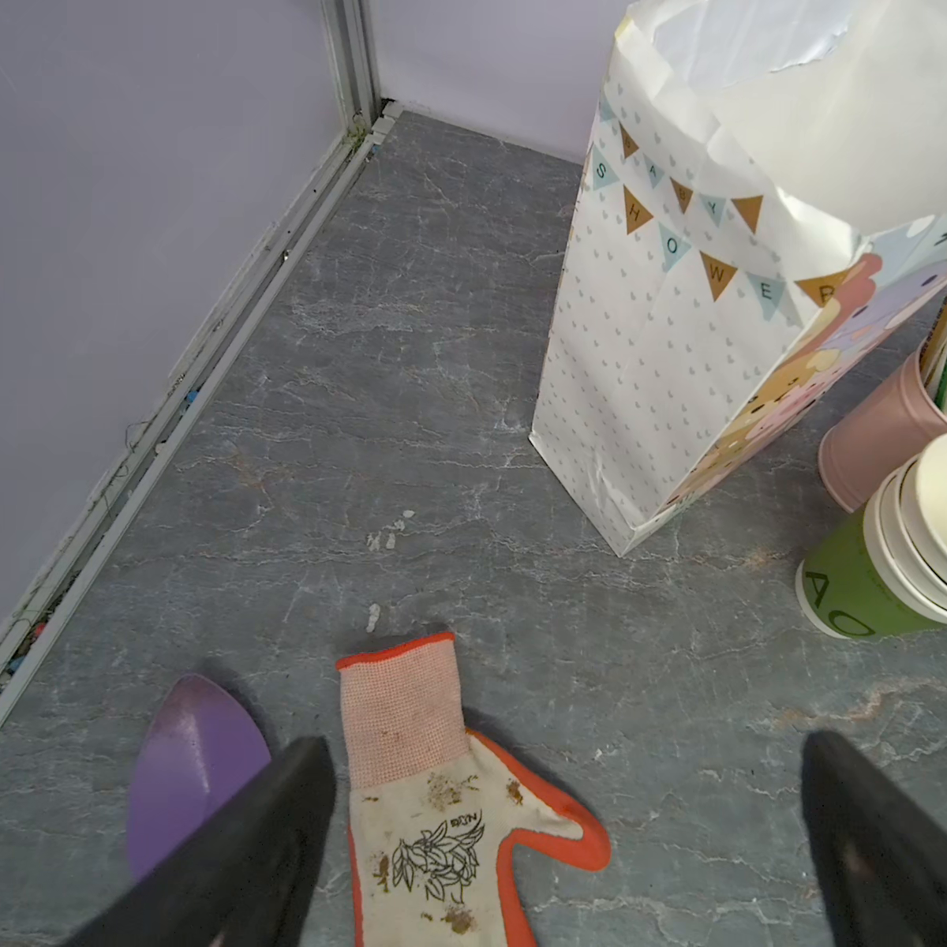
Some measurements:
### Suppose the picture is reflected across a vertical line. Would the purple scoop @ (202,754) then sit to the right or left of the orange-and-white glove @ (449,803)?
Right

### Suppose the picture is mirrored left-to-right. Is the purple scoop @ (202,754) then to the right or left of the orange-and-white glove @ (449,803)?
Right

